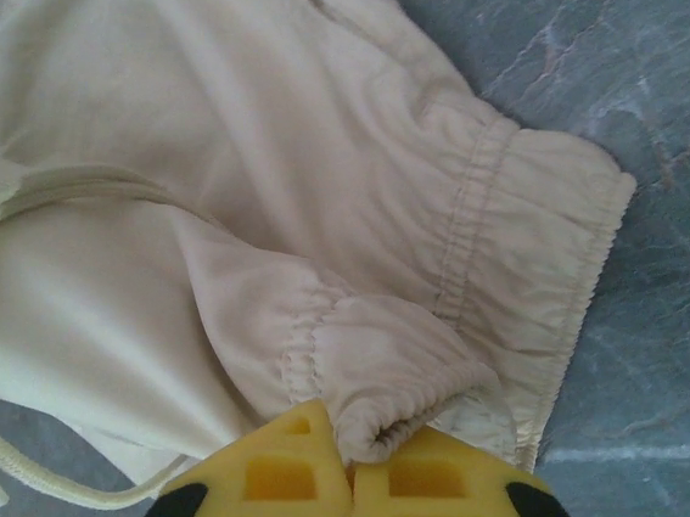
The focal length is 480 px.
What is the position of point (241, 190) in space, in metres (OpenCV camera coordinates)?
(-0.046, -0.030, 0.212)

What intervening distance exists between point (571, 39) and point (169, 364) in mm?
169

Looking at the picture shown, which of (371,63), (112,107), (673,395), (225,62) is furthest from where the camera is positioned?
(112,107)

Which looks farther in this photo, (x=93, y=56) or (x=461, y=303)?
(x=93, y=56)

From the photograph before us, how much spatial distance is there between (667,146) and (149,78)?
22.8 centimetres

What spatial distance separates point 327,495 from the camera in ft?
0.20

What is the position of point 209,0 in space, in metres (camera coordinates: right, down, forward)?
(-0.059, -0.113, 0.207)

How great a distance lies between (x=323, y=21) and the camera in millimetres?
180

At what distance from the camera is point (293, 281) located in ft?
0.52

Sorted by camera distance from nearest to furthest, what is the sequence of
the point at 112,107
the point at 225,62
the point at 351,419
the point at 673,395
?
1. the point at 351,419
2. the point at 673,395
3. the point at 225,62
4. the point at 112,107

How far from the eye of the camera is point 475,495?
0.202ft

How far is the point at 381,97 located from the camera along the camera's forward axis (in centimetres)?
17.3

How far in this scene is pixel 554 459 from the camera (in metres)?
0.17

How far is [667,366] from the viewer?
0.468 feet

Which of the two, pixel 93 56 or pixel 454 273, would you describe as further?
pixel 93 56

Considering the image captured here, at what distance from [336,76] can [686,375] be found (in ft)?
0.51

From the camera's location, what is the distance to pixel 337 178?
0.617 ft

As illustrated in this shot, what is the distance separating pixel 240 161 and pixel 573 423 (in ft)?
0.55

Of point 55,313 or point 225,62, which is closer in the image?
point 55,313

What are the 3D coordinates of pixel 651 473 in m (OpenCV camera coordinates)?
(0.099, 0.069, 0.151)

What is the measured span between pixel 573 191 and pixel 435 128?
51 millimetres

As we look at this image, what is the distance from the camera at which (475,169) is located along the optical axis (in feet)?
0.52
